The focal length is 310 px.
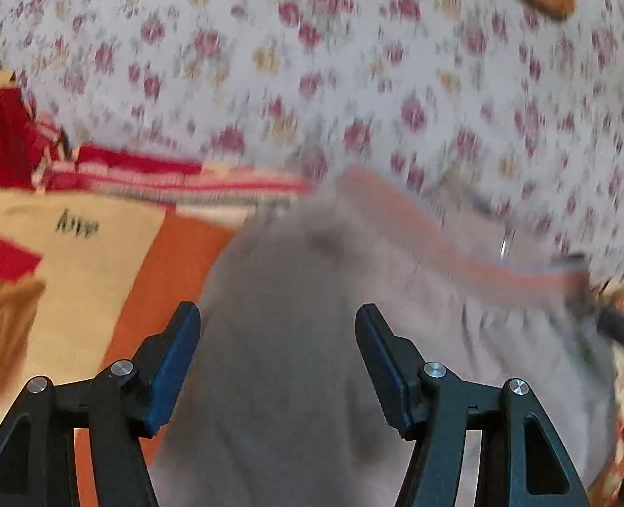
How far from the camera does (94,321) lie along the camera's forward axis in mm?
162

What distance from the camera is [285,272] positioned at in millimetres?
214

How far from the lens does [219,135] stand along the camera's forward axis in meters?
0.253

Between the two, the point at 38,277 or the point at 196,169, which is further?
the point at 196,169

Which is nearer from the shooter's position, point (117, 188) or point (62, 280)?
point (62, 280)

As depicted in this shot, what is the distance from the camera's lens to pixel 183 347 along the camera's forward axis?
9.4 centimetres

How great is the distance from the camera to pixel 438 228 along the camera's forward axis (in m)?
0.266

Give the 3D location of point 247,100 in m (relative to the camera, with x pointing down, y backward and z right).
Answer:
(-0.133, -0.240, -0.053)

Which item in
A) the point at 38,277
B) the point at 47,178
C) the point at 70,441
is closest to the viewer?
the point at 70,441

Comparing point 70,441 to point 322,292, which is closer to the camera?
point 70,441

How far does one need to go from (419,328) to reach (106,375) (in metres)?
0.204

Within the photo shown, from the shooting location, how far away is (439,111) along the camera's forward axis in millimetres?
252

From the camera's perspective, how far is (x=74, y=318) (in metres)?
0.156

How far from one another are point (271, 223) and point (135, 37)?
230 mm

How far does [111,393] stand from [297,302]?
0.147 m

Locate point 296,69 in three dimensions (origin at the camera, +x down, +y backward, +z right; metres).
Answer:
(-0.159, -0.233, -0.010)

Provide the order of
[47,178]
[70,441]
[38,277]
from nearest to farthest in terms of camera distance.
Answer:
[70,441] < [38,277] < [47,178]

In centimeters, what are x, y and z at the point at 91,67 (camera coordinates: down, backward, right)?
(-18.8, -20.7, -21.7)

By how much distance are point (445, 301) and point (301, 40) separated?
10.15 inches

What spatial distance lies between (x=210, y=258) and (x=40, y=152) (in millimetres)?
227

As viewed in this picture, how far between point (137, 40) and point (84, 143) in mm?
116

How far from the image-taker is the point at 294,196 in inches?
10.54

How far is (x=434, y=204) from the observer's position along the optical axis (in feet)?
0.875
